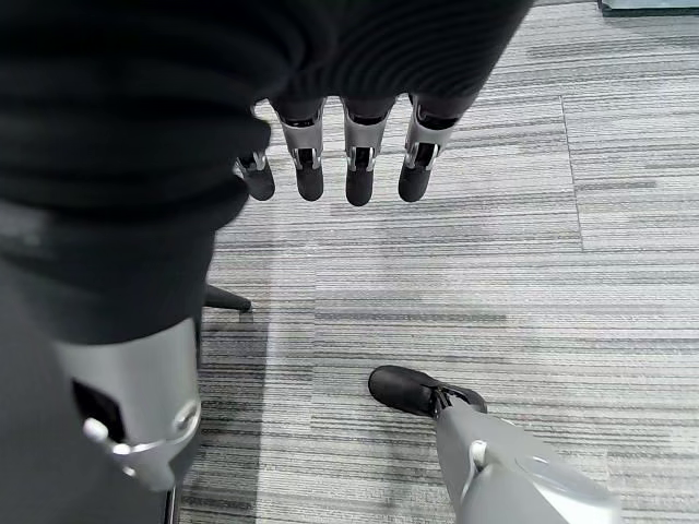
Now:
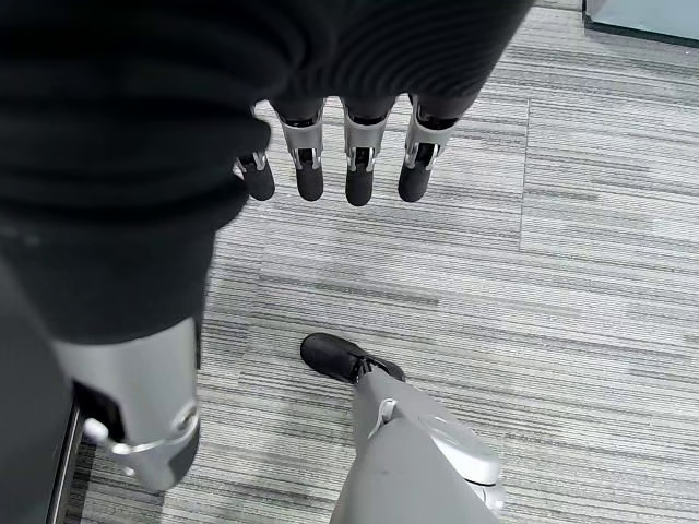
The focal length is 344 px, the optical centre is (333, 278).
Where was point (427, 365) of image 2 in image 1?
[507, 387]
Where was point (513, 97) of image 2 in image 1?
[544, 97]
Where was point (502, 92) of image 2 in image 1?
[531, 93]
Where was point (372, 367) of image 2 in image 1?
[450, 398]
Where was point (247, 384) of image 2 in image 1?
[319, 428]
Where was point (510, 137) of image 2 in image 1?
[548, 136]
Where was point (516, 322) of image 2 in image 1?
[595, 328]
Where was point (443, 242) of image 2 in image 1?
[499, 254]
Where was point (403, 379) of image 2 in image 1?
[484, 406]
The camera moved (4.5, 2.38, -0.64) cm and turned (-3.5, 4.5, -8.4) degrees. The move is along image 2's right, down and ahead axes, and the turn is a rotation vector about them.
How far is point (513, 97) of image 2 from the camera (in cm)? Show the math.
In image 1: (544, 97)
Lens distortion: small
Without the rotation = (544, 97) rotated by (3.5, -4.5, 8.4) degrees = (539, 109)
Disparity in x = 539 - 513 = 26 px
Pixels from centre = 539 - 333 = 206 px
Depth = (focal length * move right - pixels from centre * move ahead) / disparity = (344 * 4.5 - 206 * (-0.64)) / 26 = (1548 - (-131.84)) / 26 = 1679.84 / 26 = 64.6 cm
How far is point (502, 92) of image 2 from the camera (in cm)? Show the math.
In image 1: (531, 93)
Lens distortion: small
Without the rotation = (531, 93) rotated by (3.5, -4.5, 8.4) degrees = (528, 103)
Disparity in x = 528 - 502 = 26 px
Pixels from centre = 528 - 333 = 195 px
Depth = (focal length * move right - pixels from centre * move ahead) / disparity = (344 * 4.5 - 195 * (-0.64)) / 26 = (1548 - (-124.8)) / 26 = 1672.8 / 26 = 64.3 cm
